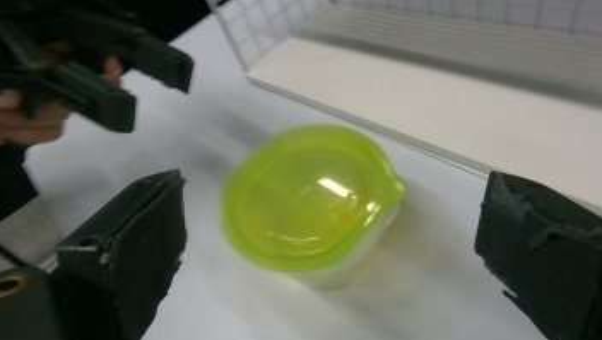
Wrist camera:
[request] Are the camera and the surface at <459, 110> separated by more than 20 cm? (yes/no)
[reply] yes
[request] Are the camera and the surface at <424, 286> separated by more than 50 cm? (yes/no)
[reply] no
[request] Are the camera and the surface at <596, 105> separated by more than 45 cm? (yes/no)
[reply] no
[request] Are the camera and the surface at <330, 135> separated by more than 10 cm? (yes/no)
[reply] yes
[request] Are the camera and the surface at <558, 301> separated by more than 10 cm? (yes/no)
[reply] no
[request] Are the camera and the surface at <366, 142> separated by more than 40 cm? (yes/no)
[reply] no
